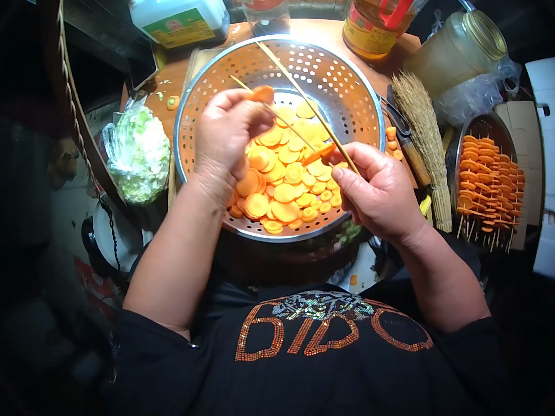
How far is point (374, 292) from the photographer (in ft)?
1.27

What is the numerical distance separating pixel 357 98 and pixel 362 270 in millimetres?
597

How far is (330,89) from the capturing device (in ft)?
1.13

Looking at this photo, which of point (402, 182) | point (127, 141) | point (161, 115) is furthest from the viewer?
point (161, 115)

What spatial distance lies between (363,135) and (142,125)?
427 mm

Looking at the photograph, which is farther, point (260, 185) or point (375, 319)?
point (260, 185)

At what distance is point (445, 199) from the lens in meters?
0.35

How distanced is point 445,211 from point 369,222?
1.060 ft

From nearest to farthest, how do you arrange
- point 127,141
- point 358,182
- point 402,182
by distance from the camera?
point 402,182
point 358,182
point 127,141

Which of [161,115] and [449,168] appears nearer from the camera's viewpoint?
[449,168]

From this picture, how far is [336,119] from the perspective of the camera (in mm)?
369

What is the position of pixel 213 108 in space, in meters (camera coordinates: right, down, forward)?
(-0.078, -0.118, 0.229)

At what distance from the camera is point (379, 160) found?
189 mm

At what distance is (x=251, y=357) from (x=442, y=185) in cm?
45.1

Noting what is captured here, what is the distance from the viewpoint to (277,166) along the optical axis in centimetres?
38.7

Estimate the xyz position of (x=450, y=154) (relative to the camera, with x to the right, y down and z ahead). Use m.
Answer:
(0.384, -0.115, 0.349)

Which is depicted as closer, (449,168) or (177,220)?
(177,220)

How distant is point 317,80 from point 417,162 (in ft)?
0.84

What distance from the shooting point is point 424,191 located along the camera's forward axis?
41.2cm

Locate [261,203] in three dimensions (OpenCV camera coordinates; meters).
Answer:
(-0.026, -0.007, 0.363)

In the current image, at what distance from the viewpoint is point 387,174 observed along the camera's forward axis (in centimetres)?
18.2

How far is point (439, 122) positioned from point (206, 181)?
59.3 cm

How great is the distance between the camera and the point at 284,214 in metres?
0.36
